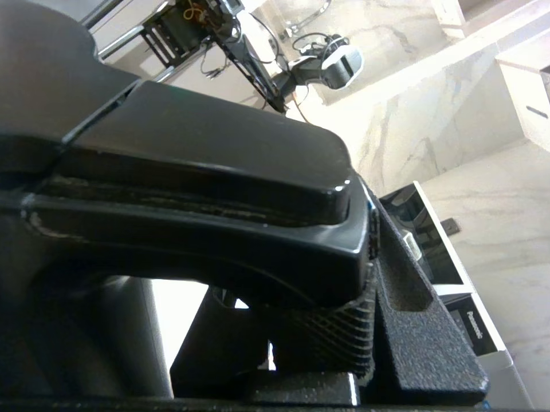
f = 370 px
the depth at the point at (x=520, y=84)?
43.7 in

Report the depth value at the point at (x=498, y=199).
42.6 in

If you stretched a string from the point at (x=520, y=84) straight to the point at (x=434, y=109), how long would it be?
10.0 in

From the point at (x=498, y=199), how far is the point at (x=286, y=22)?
40.2 in

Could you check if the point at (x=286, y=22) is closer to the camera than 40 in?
No

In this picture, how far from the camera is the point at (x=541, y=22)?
44.2 in

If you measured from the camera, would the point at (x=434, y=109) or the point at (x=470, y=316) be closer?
The point at (x=470, y=316)

